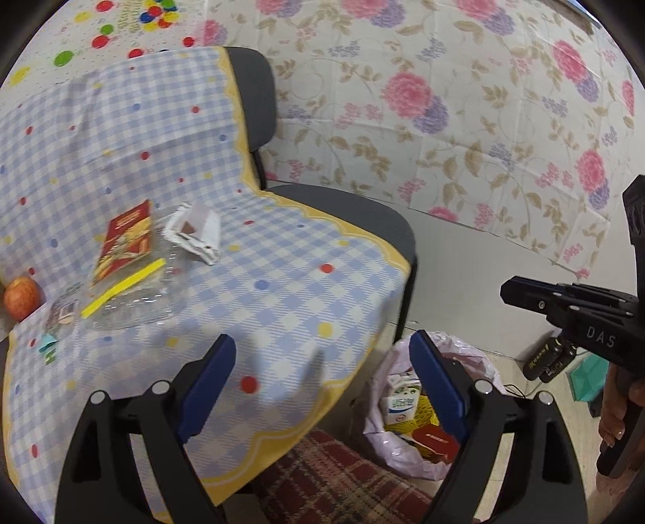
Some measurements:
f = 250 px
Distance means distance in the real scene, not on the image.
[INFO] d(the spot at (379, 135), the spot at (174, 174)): 444 millimeters
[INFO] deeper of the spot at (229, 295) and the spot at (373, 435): the spot at (373, 435)
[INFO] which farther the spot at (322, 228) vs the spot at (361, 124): the spot at (361, 124)
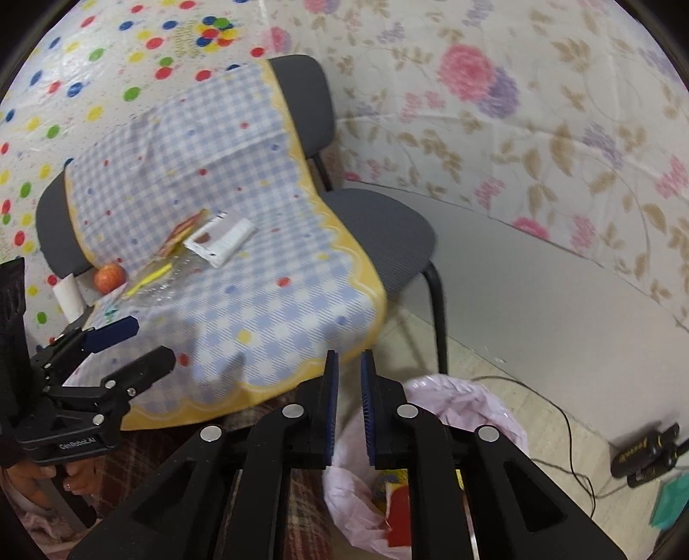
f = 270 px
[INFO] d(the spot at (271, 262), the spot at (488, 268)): 438 millimeters
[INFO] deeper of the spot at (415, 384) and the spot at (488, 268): the spot at (488, 268)
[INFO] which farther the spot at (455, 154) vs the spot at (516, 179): the spot at (455, 154)
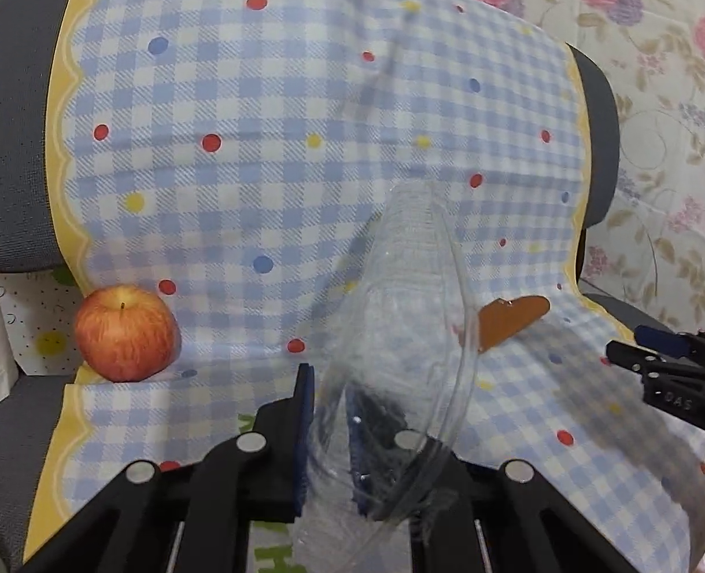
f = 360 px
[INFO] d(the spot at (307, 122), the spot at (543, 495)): 245 millimeters
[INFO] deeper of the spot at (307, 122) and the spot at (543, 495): the spot at (307, 122)
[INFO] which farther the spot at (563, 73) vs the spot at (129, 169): the spot at (563, 73)
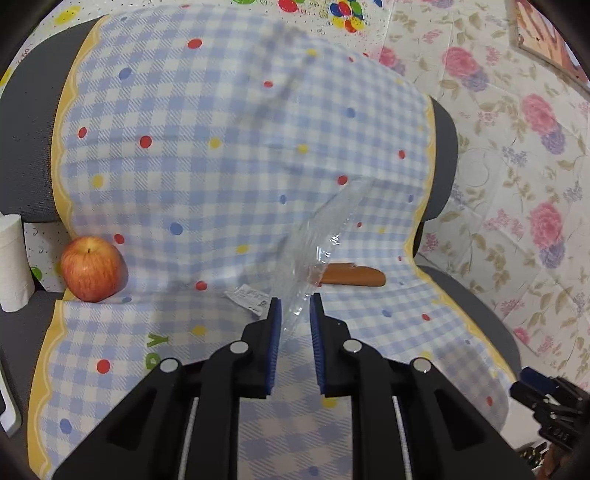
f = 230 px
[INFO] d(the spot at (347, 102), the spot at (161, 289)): 342 millimeters
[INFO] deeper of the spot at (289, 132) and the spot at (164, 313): the spot at (289, 132)
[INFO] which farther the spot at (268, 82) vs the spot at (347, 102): the spot at (347, 102)
